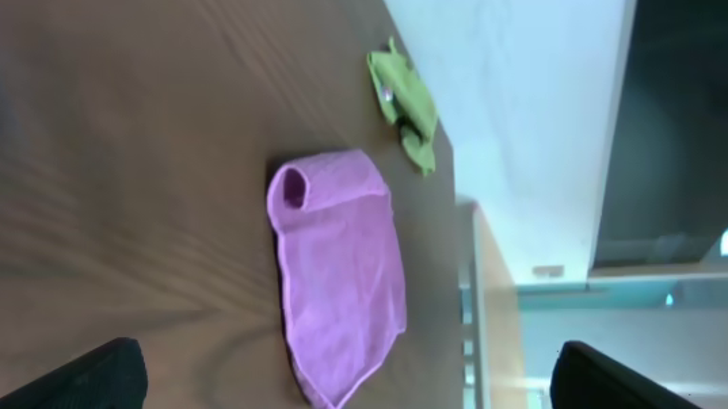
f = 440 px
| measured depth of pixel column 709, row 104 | 0.960 m. |
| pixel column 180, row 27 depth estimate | 0.271 m. |
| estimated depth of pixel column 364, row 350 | 0.459 m. |
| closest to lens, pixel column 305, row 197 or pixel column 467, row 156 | Pixel column 305, row 197. |
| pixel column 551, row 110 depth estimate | 0.978 m. |
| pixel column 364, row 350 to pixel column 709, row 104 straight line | 0.960 m. |
